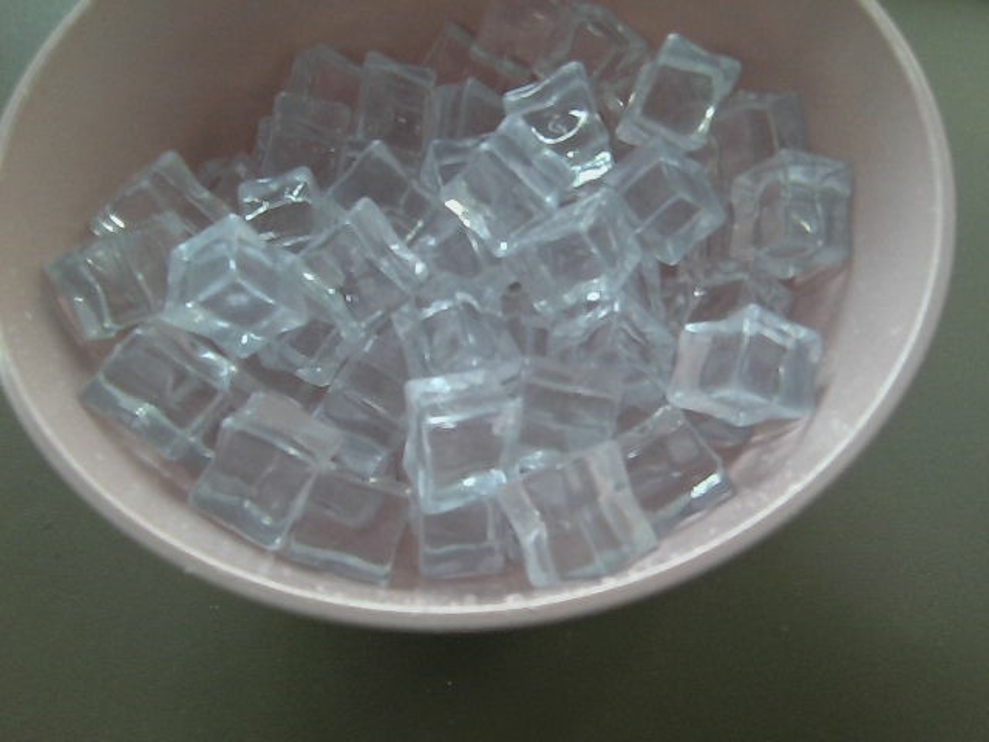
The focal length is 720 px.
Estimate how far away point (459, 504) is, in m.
0.159
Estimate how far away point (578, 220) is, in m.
0.186
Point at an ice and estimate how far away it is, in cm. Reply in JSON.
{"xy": [578, 521], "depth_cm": 15.3}
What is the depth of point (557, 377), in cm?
16.7
